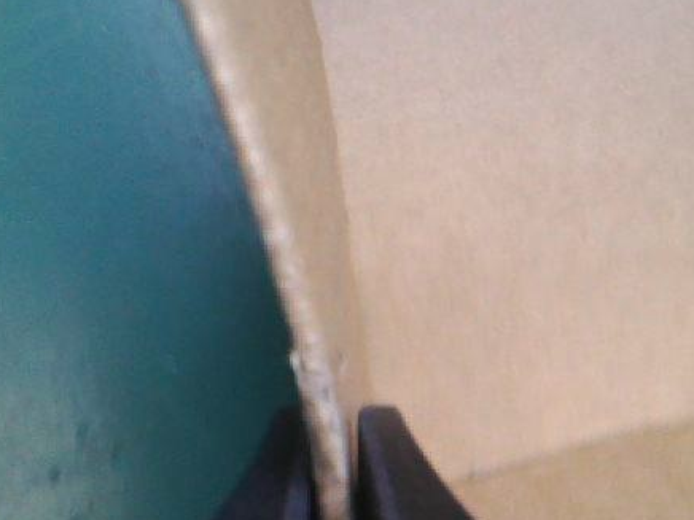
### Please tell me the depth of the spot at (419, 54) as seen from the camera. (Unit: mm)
195mm or so.

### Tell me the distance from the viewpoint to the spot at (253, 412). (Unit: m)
0.207m, roughly.

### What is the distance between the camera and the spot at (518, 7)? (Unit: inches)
Looks like 7.7in.

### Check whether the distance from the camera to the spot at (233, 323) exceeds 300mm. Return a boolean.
False

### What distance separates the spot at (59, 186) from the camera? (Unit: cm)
It's roughly 20.3cm from the lens.

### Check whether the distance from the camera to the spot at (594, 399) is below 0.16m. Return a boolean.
False

